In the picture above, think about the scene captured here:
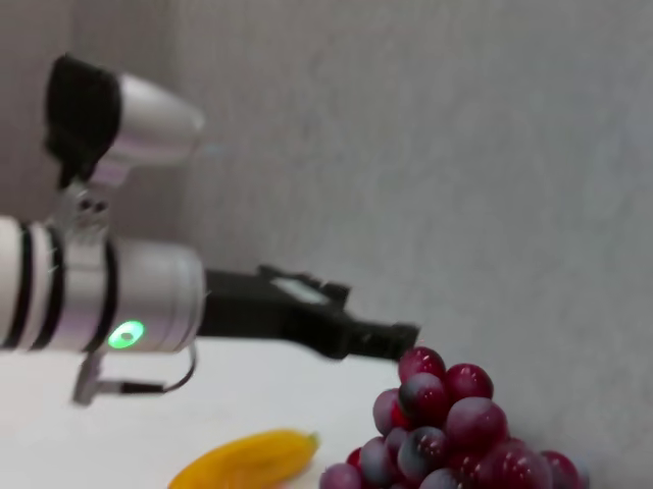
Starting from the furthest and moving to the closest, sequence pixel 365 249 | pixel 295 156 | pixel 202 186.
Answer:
pixel 202 186, pixel 295 156, pixel 365 249

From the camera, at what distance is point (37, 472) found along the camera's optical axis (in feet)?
1.44

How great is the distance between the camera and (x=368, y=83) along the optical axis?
775 mm

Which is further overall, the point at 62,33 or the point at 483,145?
the point at 62,33

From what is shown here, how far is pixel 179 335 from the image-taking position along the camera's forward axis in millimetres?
308

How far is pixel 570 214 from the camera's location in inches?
23.29

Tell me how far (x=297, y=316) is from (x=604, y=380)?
1.174 ft

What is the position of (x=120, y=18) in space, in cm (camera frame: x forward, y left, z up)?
(124.4, 42.4, 45.4)

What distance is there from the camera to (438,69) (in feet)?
2.28

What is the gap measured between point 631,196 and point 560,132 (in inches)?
3.55

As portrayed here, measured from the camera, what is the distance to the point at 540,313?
61.9 centimetres

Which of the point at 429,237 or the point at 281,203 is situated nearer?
the point at 429,237

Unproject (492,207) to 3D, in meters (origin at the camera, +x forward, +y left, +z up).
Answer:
(0.651, -0.167, 0.041)

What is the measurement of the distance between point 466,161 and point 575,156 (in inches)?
4.74

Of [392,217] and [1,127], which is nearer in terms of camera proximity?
[392,217]

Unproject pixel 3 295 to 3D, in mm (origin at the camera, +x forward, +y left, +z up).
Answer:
(258, 136, -21)

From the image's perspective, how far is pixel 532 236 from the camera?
2.035 ft

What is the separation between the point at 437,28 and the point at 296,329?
1.534 feet

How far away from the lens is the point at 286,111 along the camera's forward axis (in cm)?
89.8

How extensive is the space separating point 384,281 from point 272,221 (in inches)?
9.41

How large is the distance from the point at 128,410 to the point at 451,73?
0.47 meters

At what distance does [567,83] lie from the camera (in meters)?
0.59

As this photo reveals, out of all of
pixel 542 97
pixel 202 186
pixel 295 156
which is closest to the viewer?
pixel 542 97
